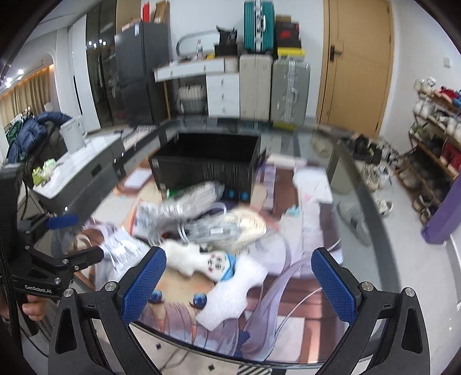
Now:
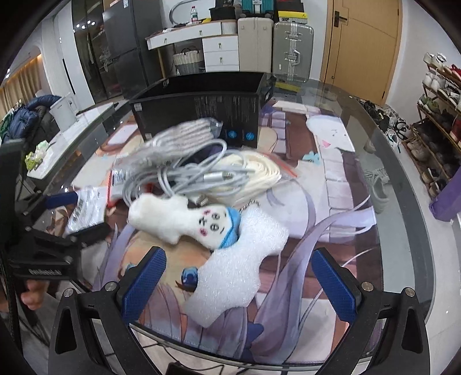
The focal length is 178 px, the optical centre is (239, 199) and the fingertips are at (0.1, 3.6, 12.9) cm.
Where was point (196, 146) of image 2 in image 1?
[205, 207]
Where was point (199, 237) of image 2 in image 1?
[207, 273]
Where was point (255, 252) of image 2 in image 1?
[244, 284]
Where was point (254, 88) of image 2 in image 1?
[249, 158]
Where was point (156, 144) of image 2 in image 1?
[178, 208]
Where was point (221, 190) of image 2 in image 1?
[222, 241]
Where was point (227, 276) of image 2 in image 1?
[225, 298]
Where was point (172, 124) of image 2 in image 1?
[184, 183]
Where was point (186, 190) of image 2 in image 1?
[198, 240]
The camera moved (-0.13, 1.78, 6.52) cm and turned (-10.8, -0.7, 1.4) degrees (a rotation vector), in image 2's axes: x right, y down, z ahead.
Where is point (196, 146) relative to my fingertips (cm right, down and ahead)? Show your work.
In image 1: (205, 207)
Lens distortion: too large to triangulate
Depth ≈ 14.8 cm
Right of the camera ≈ -3.7 cm
Down from the camera ≈ -4.6 cm
Offset = (right, down, depth) - fingertips = (-3.7, -4.6, 14.8) - (0.1, 3.6, 12.9) = (-3.8, -8.2, 1.9) cm
If I closed now, would that point be between the fingertips? no
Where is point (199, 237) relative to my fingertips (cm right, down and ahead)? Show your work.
In image 1: (207, 273)
Lens distortion: small
With the camera's turn undone = (207, 273) rotated by (10.8, 0.7, -1.4) degrees = (212, 237)
Shift in x = 212 - 199 = 13 px
Pixels from centre = 212 - 239 = -27 px
Depth = (focal length · move right - pixels from centre · move ahead) / shift = (178 · (-0.13) - (-27) · 6.52) / 13 = (-23.14 - (-176.04)) / 13 = 152.9 / 13 = 11.8 cm
Right of the camera = (x - centre x) · depth / focal length = (199 - 239) · 11.8 / 178 = -2.7 cm
Down from the camera = (y - centre y) · depth / focal length = (237 - 199) · 11.8 / 178 = 2.5 cm
Offset = (right, down, depth) - fingertips = (-2.7, 2.5, 11.8) - (0.1, 3.6, 12.9) = (-2.8, -1.1, -1.1) cm
If I closed now, would that point be between the fingertips? maybe
